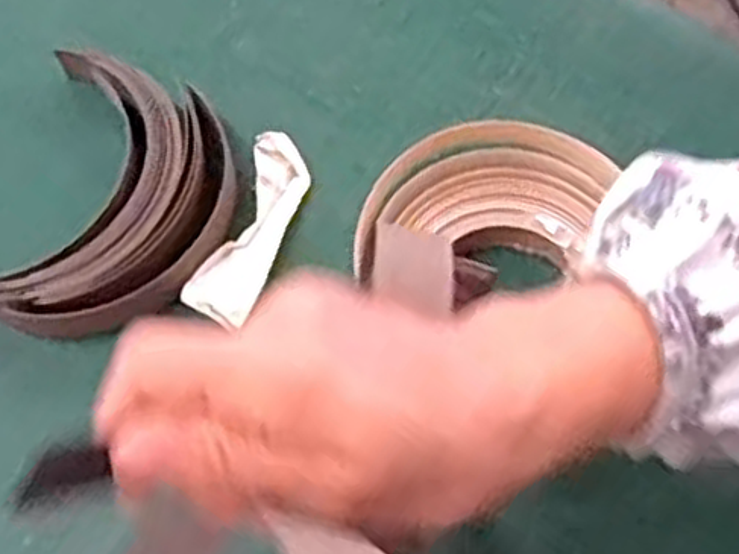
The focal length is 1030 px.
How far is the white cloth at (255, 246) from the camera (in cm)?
54.1
